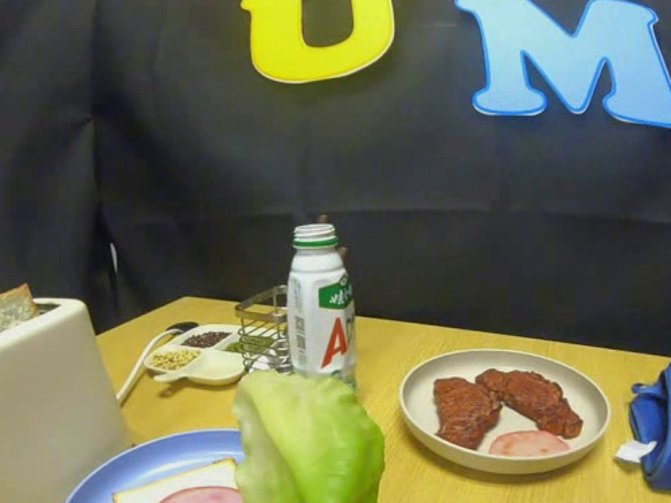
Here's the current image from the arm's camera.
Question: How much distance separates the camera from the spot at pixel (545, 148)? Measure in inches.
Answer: Approximately 23.3 inches

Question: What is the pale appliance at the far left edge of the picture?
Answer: A toaster

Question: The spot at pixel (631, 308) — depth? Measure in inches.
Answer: Approximately 22.2 inches

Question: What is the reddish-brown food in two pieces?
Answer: Pieces of cooked meat

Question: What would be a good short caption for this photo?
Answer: A wooden table set with breakfast foods and dishes stands in front of a black backdrop with colourful letters.

